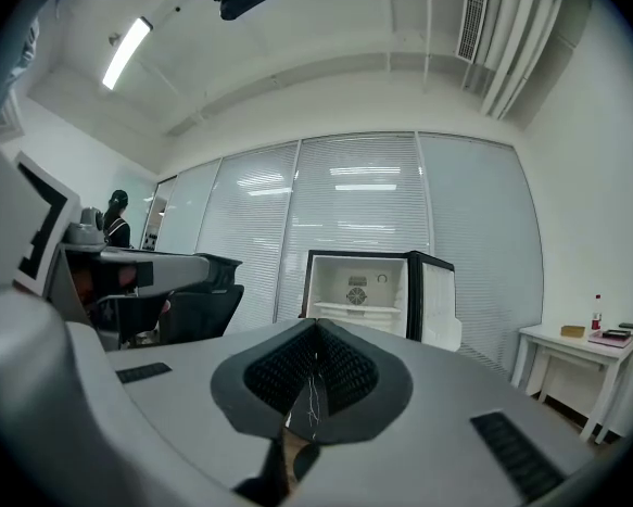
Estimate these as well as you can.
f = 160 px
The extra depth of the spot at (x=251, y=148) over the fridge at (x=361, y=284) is 798 millimetres.
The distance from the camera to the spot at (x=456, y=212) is 987 millimetres.
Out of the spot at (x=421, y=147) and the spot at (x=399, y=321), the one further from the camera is the spot at (x=421, y=147).
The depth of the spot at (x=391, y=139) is 1201 millimetres.
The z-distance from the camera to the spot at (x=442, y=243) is 997 millimetres.
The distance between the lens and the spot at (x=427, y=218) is 1047 millimetres.
